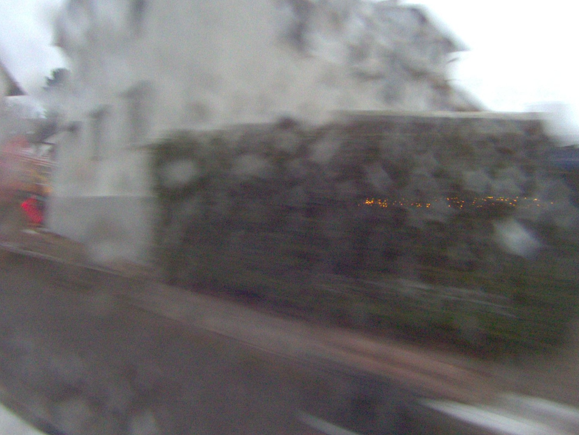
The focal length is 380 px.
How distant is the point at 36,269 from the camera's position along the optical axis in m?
6.39

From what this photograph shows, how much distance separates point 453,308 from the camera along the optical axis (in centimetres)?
344

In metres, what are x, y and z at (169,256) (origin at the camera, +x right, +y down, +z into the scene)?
(-1.58, 0.50, 5.05)

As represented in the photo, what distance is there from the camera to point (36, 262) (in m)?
6.39

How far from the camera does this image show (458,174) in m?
3.35

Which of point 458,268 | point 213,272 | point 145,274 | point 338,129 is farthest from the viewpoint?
point 145,274

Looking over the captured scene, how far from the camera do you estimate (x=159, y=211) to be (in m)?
5.22

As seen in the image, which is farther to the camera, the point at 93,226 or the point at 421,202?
the point at 93,226

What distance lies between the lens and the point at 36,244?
24.2 ft

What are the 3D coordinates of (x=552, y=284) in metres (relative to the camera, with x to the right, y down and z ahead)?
(2.33, 0.57, 3.43)

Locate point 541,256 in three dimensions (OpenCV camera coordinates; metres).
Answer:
(2.18, 0.33, 3.35)

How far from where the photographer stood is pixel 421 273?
147 inches

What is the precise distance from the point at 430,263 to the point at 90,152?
9.33 meters

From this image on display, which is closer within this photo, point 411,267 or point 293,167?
point 411,267

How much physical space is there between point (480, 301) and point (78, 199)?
10.1 m

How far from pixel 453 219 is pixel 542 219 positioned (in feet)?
2.38

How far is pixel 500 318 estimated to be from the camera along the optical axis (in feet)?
10.8

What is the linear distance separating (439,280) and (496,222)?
2.23 ft

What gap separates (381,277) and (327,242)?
69 cm

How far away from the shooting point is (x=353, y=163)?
387 centimetres

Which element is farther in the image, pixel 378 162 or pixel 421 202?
pixel 378 162

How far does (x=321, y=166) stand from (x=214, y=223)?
1677mm

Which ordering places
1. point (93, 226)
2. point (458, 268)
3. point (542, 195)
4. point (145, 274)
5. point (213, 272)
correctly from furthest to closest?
point (93, 226) → point (145, 274) → point (213, 272) → point (458, 268) → point (542, 195)
